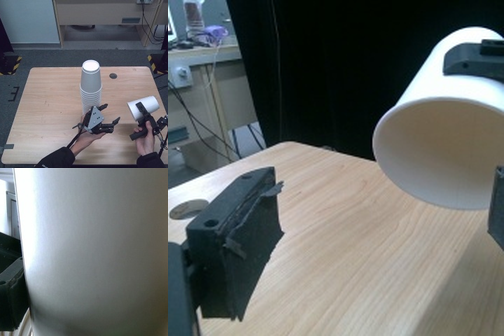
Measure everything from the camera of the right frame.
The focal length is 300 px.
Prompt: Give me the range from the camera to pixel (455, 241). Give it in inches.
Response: The depth is 12.1 inches.

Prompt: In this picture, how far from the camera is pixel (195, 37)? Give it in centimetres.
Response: Its depth is about 167.3 centimetres.

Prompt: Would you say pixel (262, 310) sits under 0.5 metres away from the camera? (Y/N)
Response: Y

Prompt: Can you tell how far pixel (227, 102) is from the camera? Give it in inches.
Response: Pixel (227, 102) sits about 62.5 inches away.

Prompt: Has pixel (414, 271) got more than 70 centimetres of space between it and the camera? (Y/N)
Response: N

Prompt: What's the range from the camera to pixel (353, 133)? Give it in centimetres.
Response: 134.2 centimetres.

